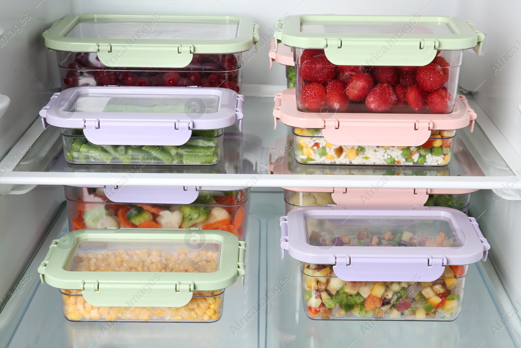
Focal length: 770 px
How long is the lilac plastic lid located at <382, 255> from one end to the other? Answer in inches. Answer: 7.9
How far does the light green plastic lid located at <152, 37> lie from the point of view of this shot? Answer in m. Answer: 0.822
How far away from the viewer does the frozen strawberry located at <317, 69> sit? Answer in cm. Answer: 73.3
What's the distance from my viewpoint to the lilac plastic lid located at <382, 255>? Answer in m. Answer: 0.729
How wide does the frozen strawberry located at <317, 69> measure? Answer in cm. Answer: 3.4
